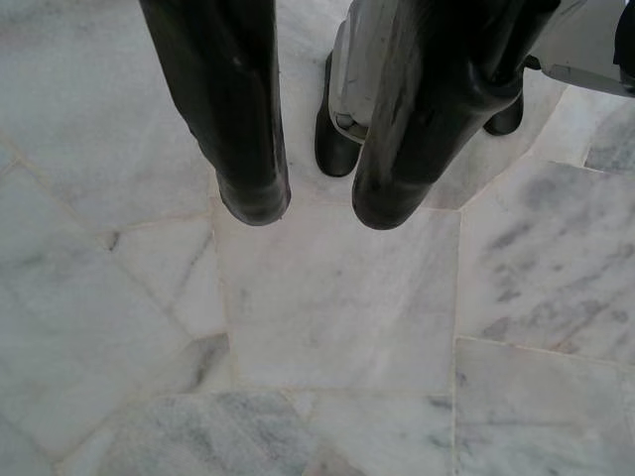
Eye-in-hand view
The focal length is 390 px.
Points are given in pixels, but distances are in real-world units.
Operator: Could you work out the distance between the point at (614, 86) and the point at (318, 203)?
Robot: approximately 408 mm
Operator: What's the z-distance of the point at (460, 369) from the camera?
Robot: approximately 688 mm
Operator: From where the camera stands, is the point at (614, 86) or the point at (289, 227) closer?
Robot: the point at (614, 86)
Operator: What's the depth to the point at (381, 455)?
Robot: approximately 705 mm
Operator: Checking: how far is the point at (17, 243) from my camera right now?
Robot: approximately 619 mm
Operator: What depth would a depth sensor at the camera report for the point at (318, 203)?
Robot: approximately 631 mm
